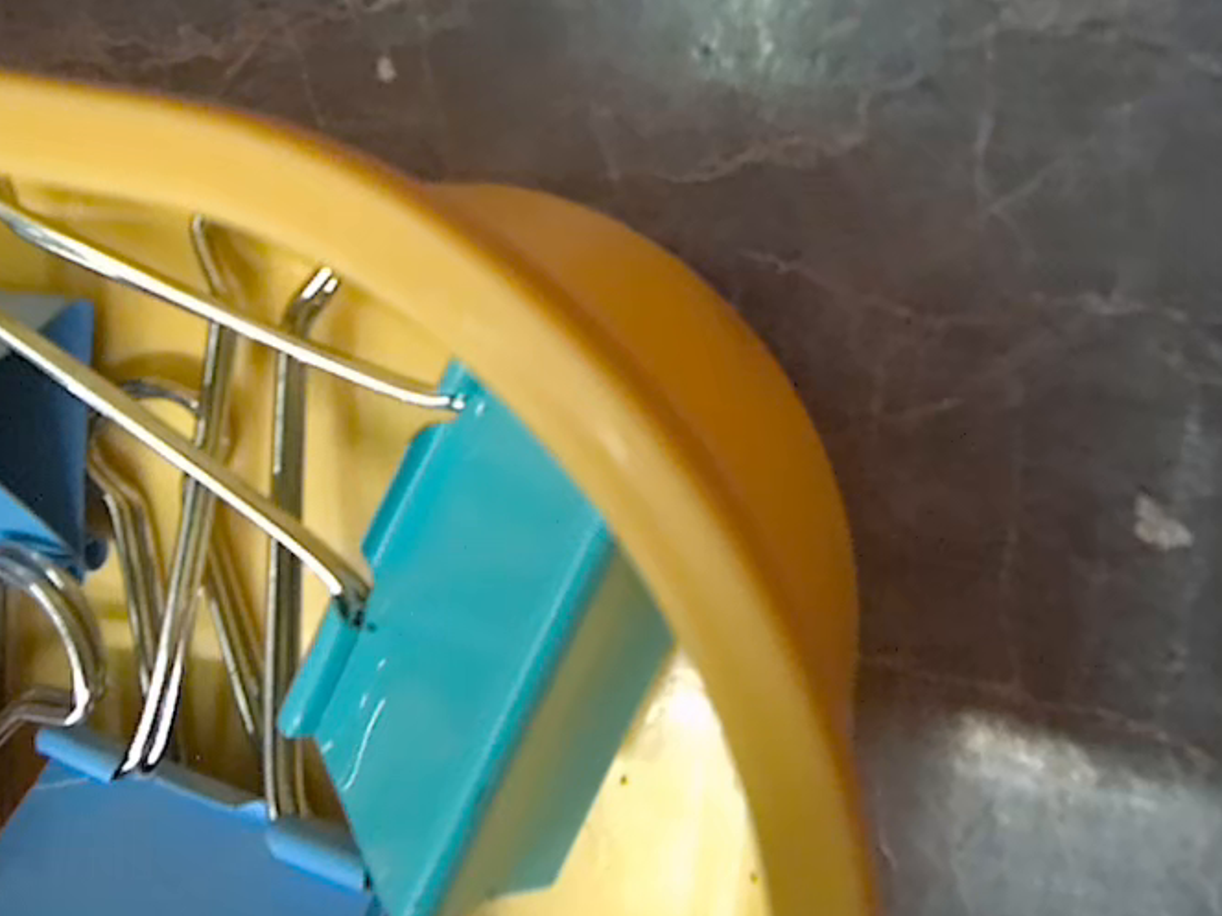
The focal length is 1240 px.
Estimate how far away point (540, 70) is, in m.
0.137
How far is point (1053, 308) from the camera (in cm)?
12.6
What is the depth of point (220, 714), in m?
0.153
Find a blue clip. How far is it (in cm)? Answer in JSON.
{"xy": [467, 704], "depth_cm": 11.6}
